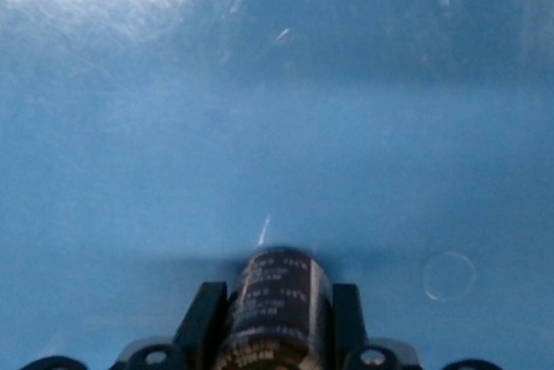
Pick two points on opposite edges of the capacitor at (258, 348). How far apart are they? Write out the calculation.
True span ≈ 2.6 cm
Opposite edges: (218, 348), (330, 348)
Span in pixels = 330 - 218 = 112 px
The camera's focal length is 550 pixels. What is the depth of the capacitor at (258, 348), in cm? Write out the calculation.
Distance from the camera = focal length * true span / span in pixels = 550 * 2.6 / 112 = 12.8 cm
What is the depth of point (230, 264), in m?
0.166
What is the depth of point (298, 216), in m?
0.162
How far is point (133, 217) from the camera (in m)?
0.163
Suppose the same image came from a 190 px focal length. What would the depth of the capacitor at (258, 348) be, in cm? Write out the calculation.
Distance from the camera = focal length * true span / span in pixels = 190 * 2.6 / 112 = 4.4 cm
